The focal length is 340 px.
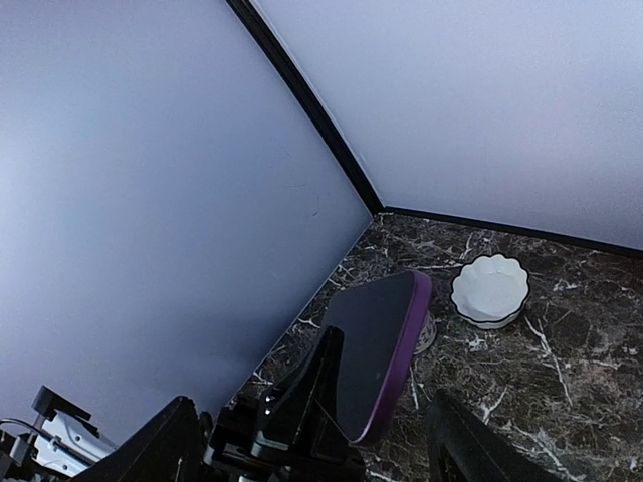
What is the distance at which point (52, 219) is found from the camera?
1.589ft

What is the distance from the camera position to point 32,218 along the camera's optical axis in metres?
0.46

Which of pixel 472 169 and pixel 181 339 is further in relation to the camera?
pixel 181 339

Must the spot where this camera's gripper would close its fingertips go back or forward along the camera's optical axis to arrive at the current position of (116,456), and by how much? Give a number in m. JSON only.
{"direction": "back", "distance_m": 0.035}

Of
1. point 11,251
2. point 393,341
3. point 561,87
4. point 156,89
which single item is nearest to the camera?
point 393,341

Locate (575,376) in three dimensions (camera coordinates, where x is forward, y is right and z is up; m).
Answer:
(0.370, 0.378, -0.193)

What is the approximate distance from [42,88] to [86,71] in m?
0.09

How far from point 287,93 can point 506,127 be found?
47.5 cm

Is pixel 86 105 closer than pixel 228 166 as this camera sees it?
Yes

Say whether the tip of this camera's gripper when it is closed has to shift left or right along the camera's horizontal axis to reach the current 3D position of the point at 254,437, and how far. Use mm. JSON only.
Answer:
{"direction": "left", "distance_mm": 34}

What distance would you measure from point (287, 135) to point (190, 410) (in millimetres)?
721

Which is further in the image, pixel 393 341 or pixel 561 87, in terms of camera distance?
pixel 561 87

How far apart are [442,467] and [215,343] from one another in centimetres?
70.4

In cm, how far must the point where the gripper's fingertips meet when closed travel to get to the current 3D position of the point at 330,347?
10.4

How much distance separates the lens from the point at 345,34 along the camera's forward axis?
0.55m

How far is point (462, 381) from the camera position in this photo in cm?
47.6

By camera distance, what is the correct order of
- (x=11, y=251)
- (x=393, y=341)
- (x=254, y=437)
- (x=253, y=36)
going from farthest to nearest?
(x=253, y=36) > (x=11, y=251) > (x=254, y=437) > (x=393, y=341)

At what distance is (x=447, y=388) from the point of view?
1.582 feet

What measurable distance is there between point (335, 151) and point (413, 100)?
283 mm

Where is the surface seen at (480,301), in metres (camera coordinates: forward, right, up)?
(0.542, 0.291, -0.103)

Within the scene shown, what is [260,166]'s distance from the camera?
0.72m

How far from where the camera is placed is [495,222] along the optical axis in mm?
661

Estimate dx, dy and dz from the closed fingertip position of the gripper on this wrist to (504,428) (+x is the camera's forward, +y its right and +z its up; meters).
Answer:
(0.292, 0.272, -0.211)

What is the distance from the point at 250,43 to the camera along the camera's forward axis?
0.66m

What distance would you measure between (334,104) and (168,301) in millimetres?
553

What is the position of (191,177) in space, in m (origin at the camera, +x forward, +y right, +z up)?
(0.636, -0.235, 0.126)

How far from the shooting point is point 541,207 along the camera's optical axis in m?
0.54
